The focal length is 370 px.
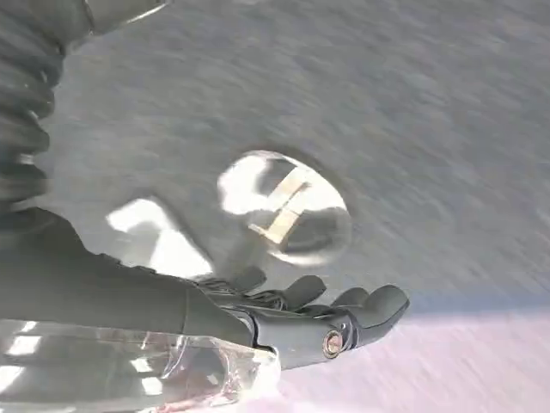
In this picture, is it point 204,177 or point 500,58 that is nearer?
point 500,58

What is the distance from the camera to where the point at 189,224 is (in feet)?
3.791

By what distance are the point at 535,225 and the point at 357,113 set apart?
445mm

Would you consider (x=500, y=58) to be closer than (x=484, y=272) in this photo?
Yes

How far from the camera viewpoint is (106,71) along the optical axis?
95.9 cm

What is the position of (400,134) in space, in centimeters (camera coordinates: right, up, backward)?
(25.2, 14.5, -73.7)

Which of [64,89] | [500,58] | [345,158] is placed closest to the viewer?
[500,58]

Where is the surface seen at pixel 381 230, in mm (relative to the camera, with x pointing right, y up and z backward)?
(257, -57, -887)

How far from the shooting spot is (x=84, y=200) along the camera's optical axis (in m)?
1.327

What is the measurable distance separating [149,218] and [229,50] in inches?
25.53

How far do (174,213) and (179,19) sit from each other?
1.849 ft

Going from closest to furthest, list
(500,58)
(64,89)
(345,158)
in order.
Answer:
1. (500,58)
2. (345,158)
3. (64,89)

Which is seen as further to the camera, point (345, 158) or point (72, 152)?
point (72, 152)

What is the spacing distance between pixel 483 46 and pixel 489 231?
0.392m

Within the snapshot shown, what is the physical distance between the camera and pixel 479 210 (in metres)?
0.772

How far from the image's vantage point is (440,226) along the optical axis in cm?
82.8

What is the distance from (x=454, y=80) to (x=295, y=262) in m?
0.622

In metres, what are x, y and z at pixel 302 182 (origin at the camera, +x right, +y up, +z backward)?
(0.068, 0.057, -0.894)

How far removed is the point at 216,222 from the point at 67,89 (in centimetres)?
55.5

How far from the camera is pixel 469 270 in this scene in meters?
0.862

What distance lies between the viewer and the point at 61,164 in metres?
1.274

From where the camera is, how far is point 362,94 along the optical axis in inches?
28.16

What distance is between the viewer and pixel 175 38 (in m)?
0.818
